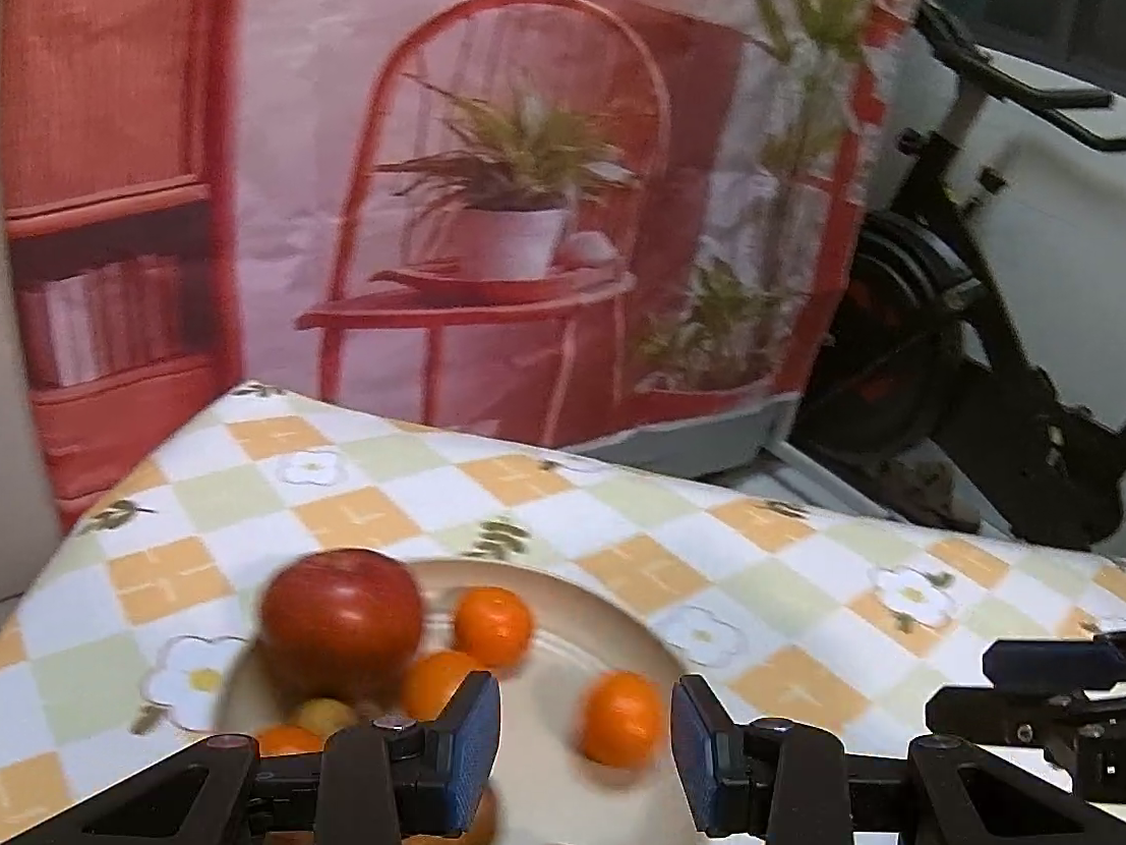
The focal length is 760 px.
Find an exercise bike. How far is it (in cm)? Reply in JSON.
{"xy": [1046, 396], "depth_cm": 102.1}
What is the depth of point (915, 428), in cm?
135.2
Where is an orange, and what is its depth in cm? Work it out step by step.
Position in the image: (619, 719)
Endpoints: (611, 769), (634, 672)
Size in the image = sqrt((634 - 611)**2 + (769 - 672)**2) = 100 px
Real size ~ 3.9 cm
Depth = focal length * real size / size in the image = 760 * 3.9 / 100 = 29.6 cm
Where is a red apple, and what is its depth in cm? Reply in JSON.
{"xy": [343, 615], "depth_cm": 26.8}
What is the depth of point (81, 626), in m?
0.301
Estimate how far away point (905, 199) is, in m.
1.232
